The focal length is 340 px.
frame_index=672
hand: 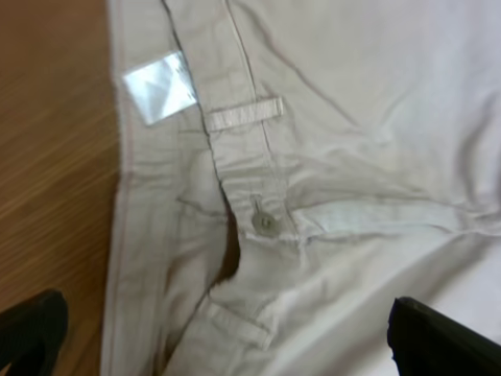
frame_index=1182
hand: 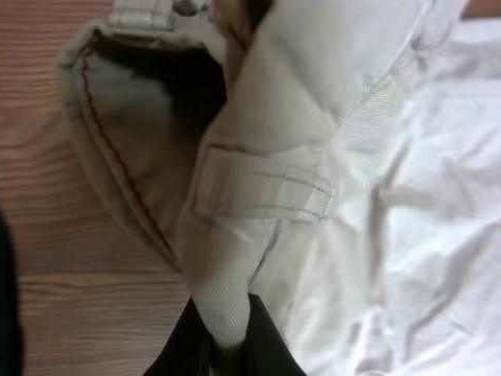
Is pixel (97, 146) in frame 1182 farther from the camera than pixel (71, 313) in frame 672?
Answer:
No.
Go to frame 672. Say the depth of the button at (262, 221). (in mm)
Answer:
Approx. 253 mm.
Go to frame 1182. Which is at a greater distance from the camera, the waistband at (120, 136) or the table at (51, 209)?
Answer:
The table.
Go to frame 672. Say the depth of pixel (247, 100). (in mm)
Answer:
Approx. 246 mm.
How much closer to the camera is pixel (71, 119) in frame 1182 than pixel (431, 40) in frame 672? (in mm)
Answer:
83 mm.
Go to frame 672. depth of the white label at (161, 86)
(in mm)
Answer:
Approx. 237 mm.
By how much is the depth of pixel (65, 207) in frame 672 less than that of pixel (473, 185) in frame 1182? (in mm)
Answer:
39 mm.
